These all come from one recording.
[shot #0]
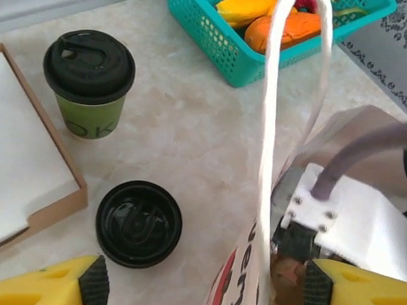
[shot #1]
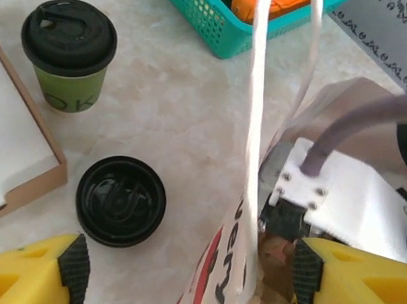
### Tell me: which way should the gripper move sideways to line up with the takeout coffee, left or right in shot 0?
left

